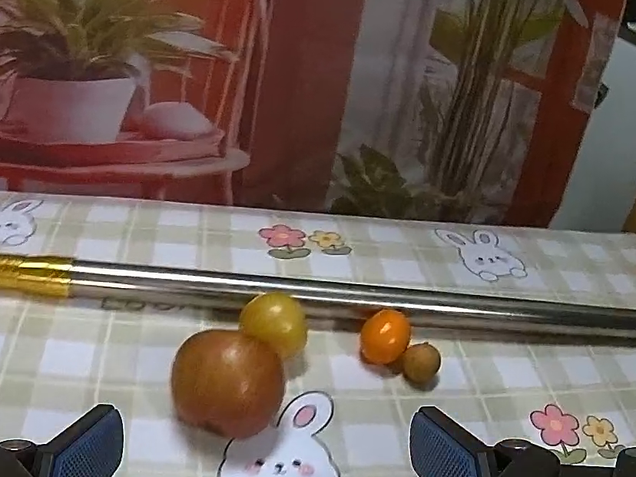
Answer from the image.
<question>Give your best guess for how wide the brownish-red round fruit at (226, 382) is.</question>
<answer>6.3 cm</answer>
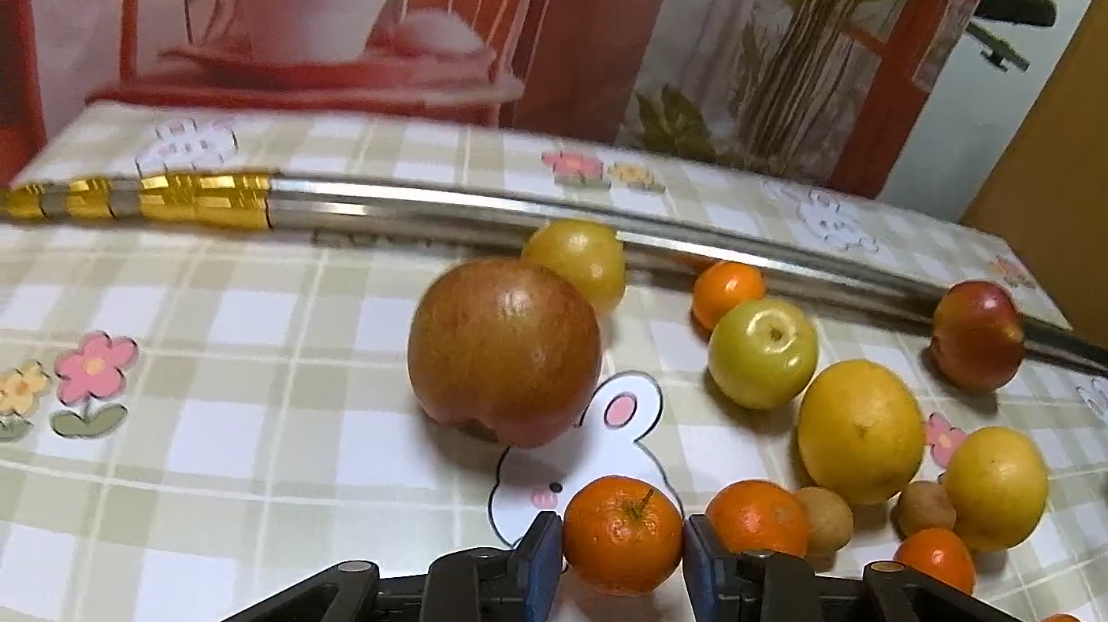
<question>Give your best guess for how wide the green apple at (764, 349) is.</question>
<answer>4.7 cm</answer>
